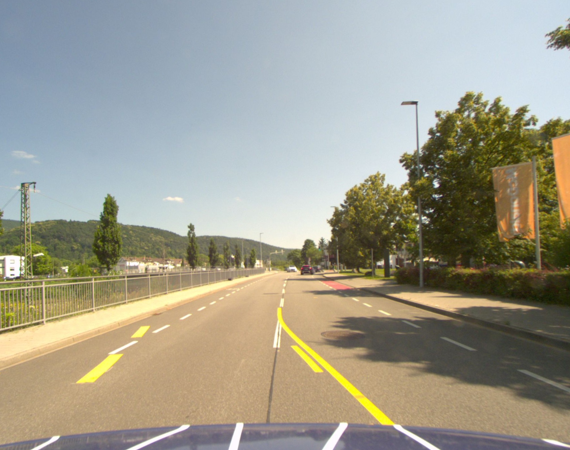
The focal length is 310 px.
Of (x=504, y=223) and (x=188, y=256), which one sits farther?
(x=188, y=256)

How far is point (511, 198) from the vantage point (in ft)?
53.7

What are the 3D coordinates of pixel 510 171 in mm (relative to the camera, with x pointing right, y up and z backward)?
(10232, 2283, -16535)

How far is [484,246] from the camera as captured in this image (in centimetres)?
1673

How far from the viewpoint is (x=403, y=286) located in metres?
19.3

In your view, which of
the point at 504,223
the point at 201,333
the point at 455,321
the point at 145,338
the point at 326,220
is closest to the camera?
the point at 145,338

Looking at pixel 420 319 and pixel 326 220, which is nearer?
pixel 420 319

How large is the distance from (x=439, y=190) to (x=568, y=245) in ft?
20.0

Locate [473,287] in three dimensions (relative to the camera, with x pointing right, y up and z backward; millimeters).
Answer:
(7646, -2728, -13793)

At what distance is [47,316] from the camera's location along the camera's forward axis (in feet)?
25.9

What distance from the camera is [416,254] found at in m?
21.6

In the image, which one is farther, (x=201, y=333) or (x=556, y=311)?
(x=556, y=311)

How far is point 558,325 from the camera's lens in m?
7.56

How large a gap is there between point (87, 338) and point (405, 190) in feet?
106

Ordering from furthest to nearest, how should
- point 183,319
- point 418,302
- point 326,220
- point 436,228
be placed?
point 326,220
point 436,228
point 418,302
point 183,319

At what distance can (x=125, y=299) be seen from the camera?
1247 centimetres

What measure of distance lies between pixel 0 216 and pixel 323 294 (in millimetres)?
14220

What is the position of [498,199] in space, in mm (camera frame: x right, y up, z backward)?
(9820, 1021, -16521)

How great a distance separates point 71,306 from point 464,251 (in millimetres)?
18586

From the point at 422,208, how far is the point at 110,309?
1688 cm

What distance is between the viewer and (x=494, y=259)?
16.9 meters

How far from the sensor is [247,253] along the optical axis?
187ft

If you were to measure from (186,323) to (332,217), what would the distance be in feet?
93.8
